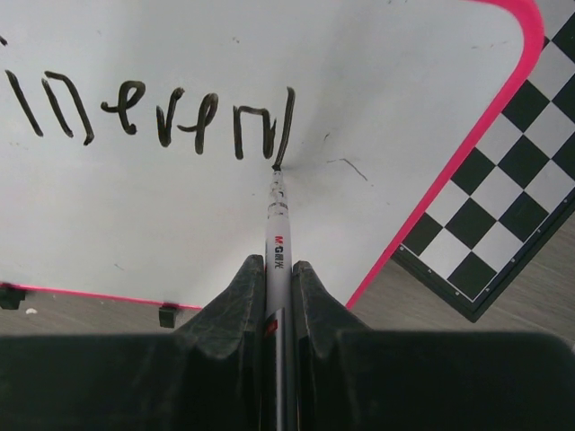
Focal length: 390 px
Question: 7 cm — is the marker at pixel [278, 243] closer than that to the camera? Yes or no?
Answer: no

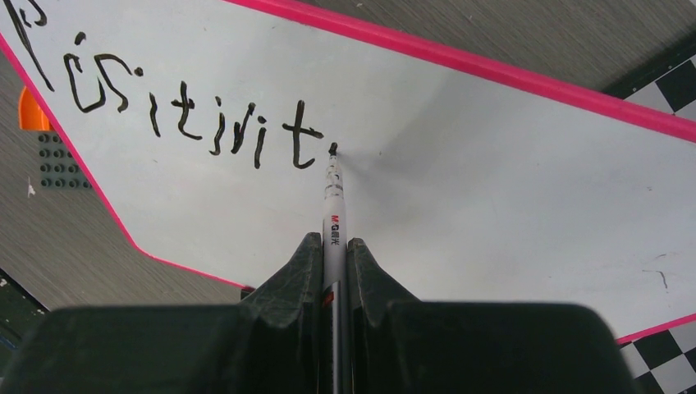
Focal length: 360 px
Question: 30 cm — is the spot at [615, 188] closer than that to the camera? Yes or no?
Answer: yes

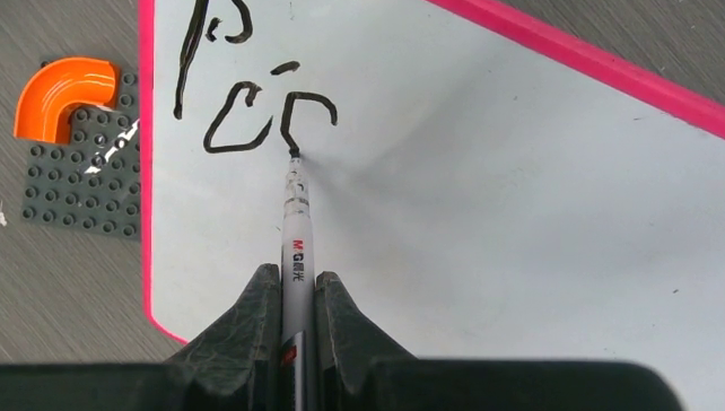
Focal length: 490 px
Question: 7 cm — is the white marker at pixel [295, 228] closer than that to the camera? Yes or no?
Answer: no

